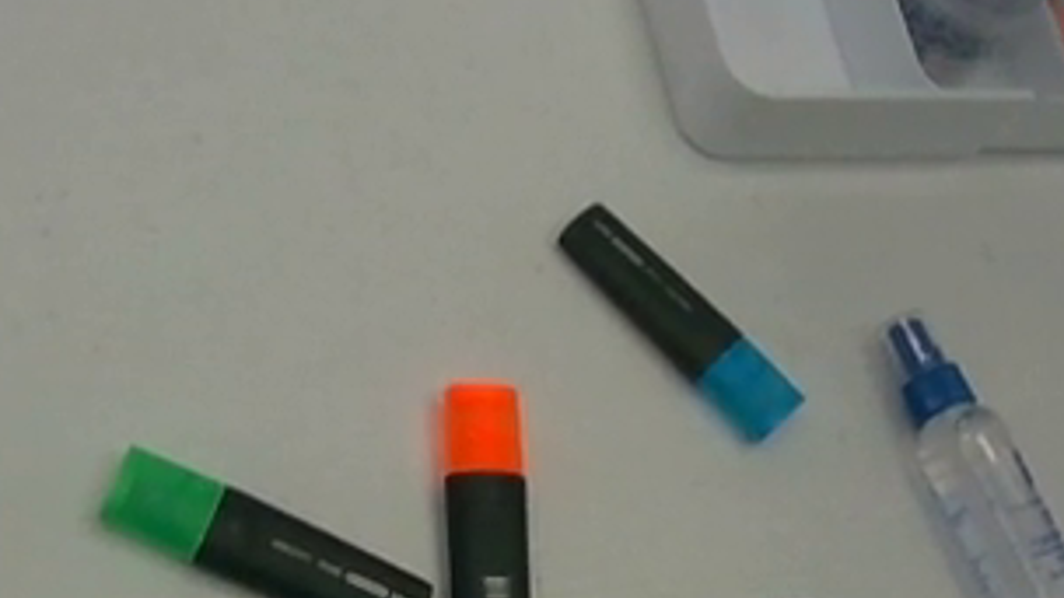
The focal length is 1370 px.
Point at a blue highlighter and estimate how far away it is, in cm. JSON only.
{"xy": [670, 316], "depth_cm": 48.6}
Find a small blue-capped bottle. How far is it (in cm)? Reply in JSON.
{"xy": [1030, 582], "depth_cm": 47.3}
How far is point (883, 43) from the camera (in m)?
0.543
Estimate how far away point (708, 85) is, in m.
0.512
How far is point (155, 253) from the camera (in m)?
0.457
